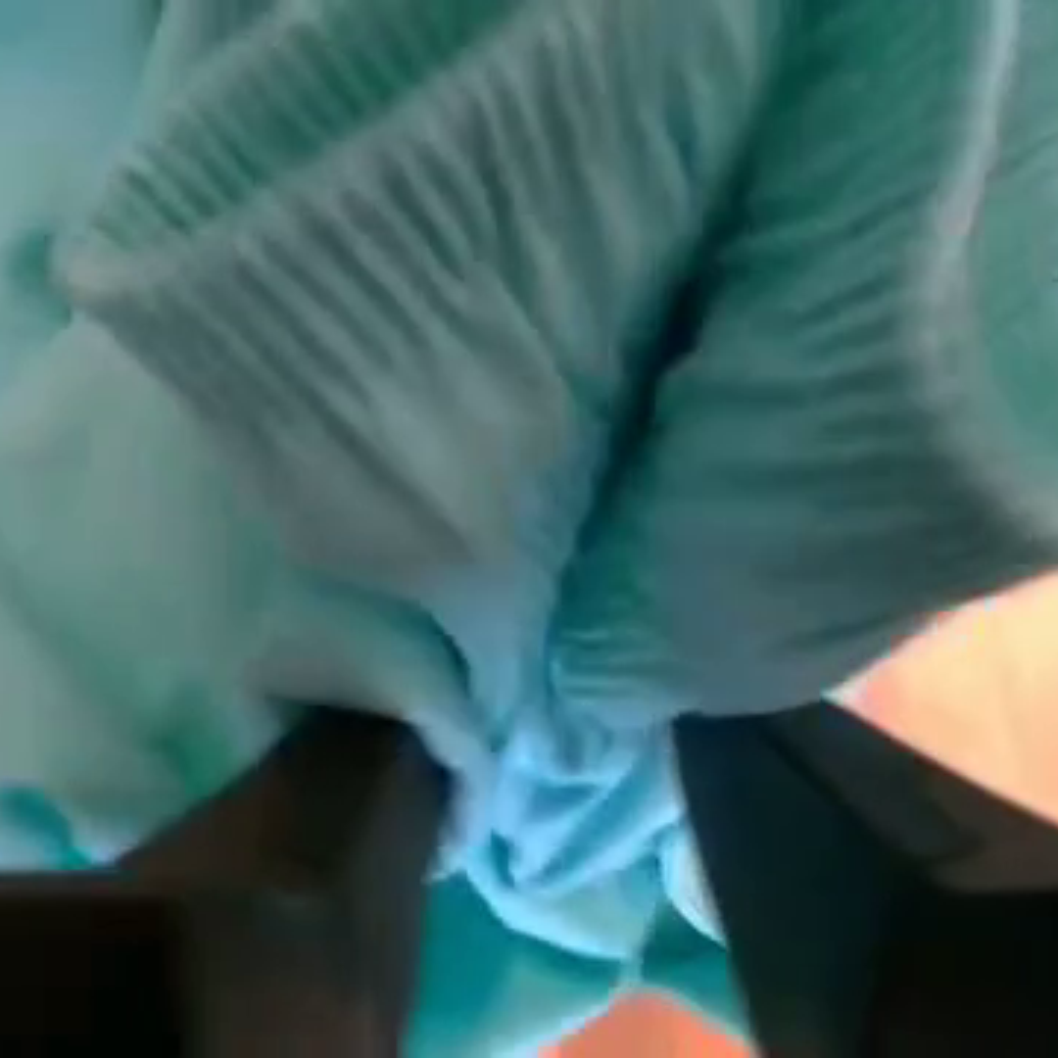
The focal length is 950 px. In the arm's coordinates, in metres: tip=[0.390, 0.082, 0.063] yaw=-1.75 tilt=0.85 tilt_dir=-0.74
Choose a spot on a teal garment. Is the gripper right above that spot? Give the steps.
Teal garment: at (553, 780)
Where the gripper would land: (553, 690)
Offset right in the picture ≈ -0.009 m
Offset up in the picture ≈ -0.012 m
Picture right, in the arm's axes = (cos(yaw), sin(yaw)) = (cos(-1.75), sin(-1.75)) = (-0.178, -0.984)
Picture up, in the arm's axes = (-sin(yaw), cos(yaw)) = (0.984, -0.178)
Move = offset right * picture right + offset up * picture up = -0.009 * (-0.178, -0.984) + (-0.012) * (0.984, -0.178) = (-0.010, 0.011) m
Goal = tip + move = (0.390, 0.082) + (-0.010, 0.011) = (0.380, 0.093) m
Length of the move = sqrt((-0.010)^2 + 0.011^2) = 0.015 m
Lined up (within 0.02 m)? 0.015 < 0.02, so yes
